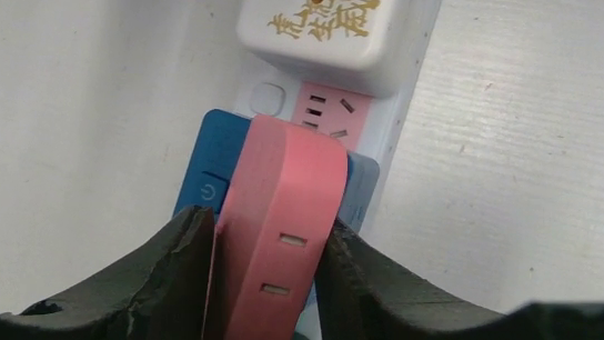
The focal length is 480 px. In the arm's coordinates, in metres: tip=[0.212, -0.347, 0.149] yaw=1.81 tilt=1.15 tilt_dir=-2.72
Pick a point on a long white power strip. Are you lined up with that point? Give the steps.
Long white power strip: pixel (389, 117)
Where the gripper would land if lowered vertically: (260, 217)
Error right in the picture ≈ 0.031 m
Error up in the picture ≈ 0.050 m
Picture right, in the arm's axes = (cos(yaw), sin(yaw)) = (cos(1.81), sin(1.81)) = (-0.237, 0.972)
Picture up, in the arm's axes = (-sin(yaw), cos(yaw)) = (-0.972, -0.237)
Move = error right × picture right + error up × picture up = 0.031 × (-0.237, 0.972) + 0.050 × (-0.972, -0.237) = (-0.056, 0.018) m
New position = tip + move = (0.212, -0.347) + (-0.056, 0.018) = (0.156, -0.329) m
Length of the move = √((-0.056)² + 0.018²) = 0.059 m
Lined up (within 0.02 m)? 0.059 ≥ 0.02, so no
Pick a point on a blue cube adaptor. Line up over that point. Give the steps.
Blue cube adaptor: pixel (201, 170)
Where the gripper would land if lowered vertically: (260, 217)
Error right in the picture ≈ -0.032 m
Error up in the picture ≈ 0.020 m
Picture right, in the arm's axes = (cos(yaw), sin(yaw)) = (cos(1.81), sin(1.81)) = (-0.237, 0.972)
Picture up, in the arm's axes = (-sin(yaw), cos(yaw)) = (-0.972, -0.237)
Move = error right × picture right + error up × picture up = -0.032 × (-0.237, 0.972) + 0.020 × (-0.972, -0.237) = (-0.012, -0.036) m
New position = tip + move = (0.212, -0.347) + (-0.012, -0.036) = (0.200, -0.383) m
Length of the move = √((-0.012)² + (-0.036)²) = 0.038 m
Already lined up (within 0.02 m)? 0.038 ≥ 0.02, so no
